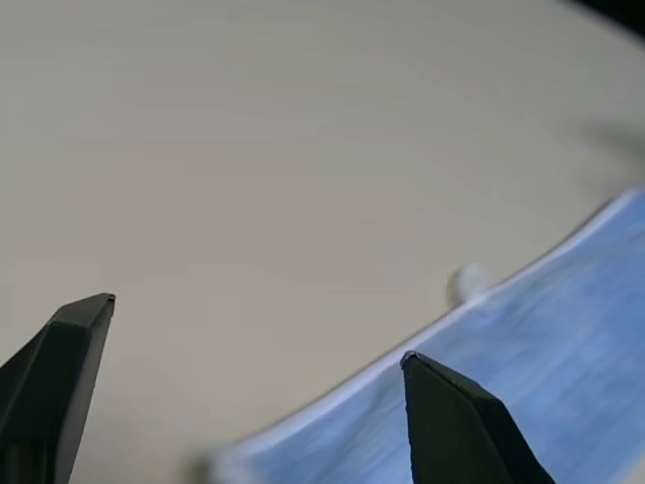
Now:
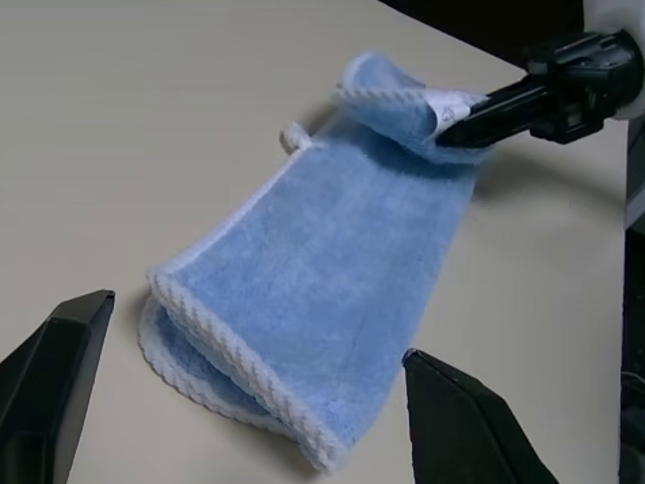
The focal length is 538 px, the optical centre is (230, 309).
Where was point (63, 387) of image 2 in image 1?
on the gripper
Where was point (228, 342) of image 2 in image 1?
out of view
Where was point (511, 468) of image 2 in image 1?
on the gripper
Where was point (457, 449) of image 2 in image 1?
on the gripper
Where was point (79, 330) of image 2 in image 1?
on the gripper
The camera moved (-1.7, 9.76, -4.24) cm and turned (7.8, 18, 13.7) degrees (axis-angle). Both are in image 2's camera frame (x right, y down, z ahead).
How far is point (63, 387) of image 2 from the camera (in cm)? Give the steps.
Same point in image 1: it moves with the camera, so can't triangulate
Depth: about 8.3 cm
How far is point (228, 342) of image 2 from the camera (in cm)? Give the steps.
Same point in image 1: out of view, so can't triangulate
Depth: about 21.4 cm
